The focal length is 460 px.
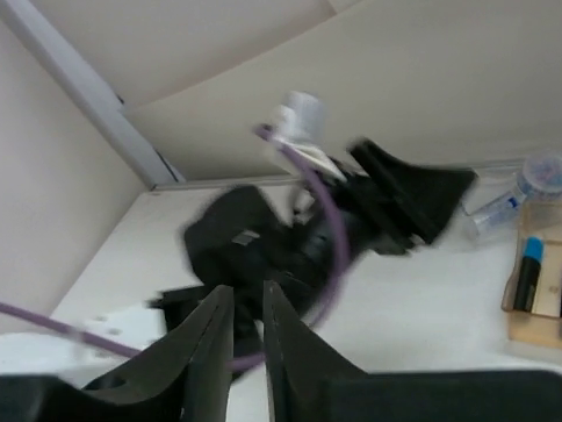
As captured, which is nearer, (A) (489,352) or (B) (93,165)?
(A) (489,352)

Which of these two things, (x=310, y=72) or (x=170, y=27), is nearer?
(x=310, y=72)

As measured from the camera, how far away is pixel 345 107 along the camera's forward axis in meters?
0.757

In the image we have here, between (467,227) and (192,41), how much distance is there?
53.7 centimetres

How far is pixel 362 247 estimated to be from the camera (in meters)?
0.362

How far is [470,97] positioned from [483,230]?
19.2 centimetres

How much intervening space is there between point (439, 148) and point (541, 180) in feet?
0.682

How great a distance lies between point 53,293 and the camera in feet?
2.983

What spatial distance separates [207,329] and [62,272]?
3.084 feet

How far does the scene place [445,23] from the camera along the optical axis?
59.2 cm

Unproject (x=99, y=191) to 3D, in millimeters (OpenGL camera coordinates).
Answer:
(-407, 44, -1015)

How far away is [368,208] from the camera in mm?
356

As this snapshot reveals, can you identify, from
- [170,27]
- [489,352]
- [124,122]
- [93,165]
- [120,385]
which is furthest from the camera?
[124,122]

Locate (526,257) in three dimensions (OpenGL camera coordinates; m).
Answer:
(0.291, -0.055, -0.549)

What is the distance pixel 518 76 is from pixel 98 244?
85.2 cm

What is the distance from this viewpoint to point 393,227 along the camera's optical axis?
36.1cm

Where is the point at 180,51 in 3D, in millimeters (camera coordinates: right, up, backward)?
(-179, 282, -822)

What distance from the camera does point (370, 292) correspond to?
63.1 cm

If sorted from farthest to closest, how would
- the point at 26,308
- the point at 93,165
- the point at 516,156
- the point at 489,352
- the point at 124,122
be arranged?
the point at 124,122
the point at 93,165
the point at 26,308
the point at 516,156
the point at 489,352

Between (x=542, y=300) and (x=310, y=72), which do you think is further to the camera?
(x=310, y=72)

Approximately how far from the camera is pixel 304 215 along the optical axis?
33.4cm

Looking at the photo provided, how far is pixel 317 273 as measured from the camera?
0.334 metres

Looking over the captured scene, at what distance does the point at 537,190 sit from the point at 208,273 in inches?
17.38
